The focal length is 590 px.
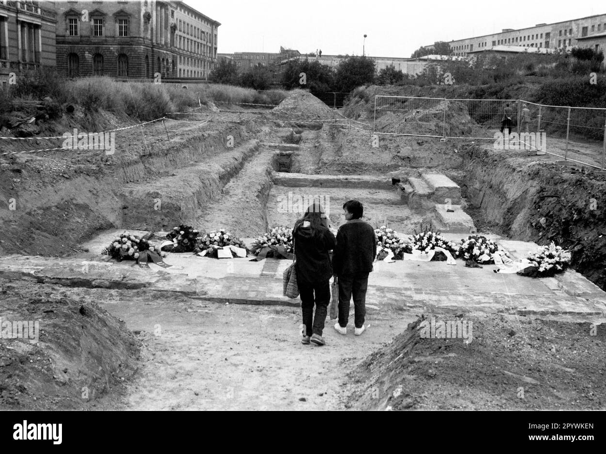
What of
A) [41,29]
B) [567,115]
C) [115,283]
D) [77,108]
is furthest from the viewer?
[41,29]

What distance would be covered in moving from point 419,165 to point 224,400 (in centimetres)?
1788

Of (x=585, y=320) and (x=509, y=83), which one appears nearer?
(x=585, y=320)

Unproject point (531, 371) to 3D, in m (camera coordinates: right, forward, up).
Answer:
(1.82, 4.67, -1.15)

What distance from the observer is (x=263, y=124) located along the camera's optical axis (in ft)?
99.6

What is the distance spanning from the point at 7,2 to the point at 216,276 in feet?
120

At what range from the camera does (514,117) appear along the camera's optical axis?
86.4 feet

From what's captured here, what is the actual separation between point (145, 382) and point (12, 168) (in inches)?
240

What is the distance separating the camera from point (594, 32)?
46.1 m

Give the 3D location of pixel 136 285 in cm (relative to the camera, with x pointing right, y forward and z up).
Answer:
(-218, 767, -76)

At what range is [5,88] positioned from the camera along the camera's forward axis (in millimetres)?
15733

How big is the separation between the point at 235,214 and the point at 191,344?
307 inches

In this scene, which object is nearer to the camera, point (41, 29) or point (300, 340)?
point (300, 340)

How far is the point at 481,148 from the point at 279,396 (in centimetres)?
1694

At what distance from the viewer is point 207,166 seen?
54.3 ft

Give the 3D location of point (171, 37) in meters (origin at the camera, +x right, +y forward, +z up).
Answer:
(-13.31, 59.23, 19.10)

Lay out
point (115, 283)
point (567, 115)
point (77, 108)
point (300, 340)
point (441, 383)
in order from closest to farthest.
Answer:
point (441, 383) → point (300, 340) → point (115, 283) → point (77, 108) → point (567, 115)

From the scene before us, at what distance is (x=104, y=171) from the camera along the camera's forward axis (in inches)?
462

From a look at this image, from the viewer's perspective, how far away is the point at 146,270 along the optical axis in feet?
26.8

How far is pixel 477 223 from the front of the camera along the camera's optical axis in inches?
632

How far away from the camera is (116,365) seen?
518 cm

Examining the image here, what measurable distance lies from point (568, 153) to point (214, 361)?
14674mm

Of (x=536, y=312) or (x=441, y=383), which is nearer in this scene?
(x=441, y=383)
